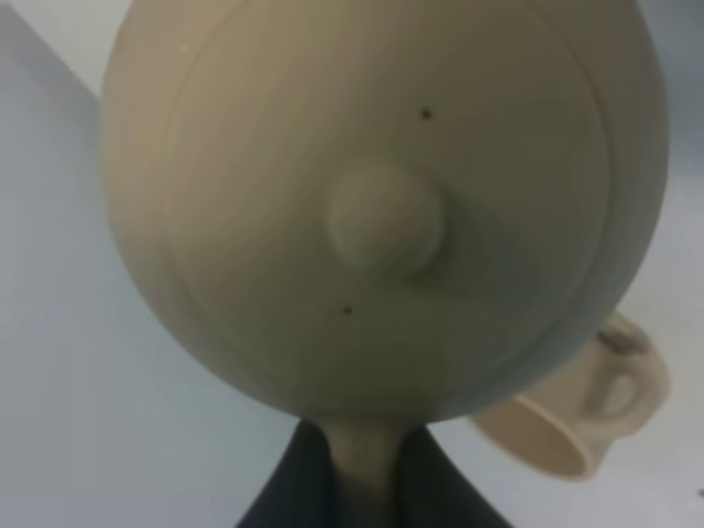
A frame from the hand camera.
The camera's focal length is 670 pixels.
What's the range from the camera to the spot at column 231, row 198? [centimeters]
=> Looks like 9 centimeters.
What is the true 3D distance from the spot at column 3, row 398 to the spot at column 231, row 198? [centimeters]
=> Estimated: 38 centimeters.
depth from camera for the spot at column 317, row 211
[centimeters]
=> It's 9 centimeters away.
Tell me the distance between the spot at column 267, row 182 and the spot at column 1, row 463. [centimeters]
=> ~39 centimeters
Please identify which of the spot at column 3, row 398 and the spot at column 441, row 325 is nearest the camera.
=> The spot at column 441, row 325 is the nearer one.
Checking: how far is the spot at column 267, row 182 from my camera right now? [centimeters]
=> It's about 9 centimeters away.
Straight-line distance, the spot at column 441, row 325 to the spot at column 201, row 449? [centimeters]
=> Roughly 38 centimeters.
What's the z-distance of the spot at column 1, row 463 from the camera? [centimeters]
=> That's 40 centimeters.
